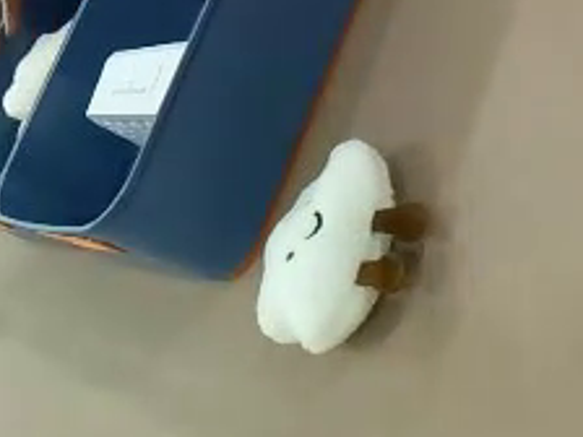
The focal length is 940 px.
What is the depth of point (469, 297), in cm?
39.7
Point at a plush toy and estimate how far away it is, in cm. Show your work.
Location: (331, 261)
Edges: (272, 340), (392, 186)
Span in the image = √((392 − 272)² + (340 − 186)²) = 195 px
Real span ≈ 9.2 cm
Distance from the camera = focal length × real span / span in the image = 940 × 9.2 / 195 = 44.3 cm
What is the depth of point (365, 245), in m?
0.417
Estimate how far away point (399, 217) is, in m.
0.416
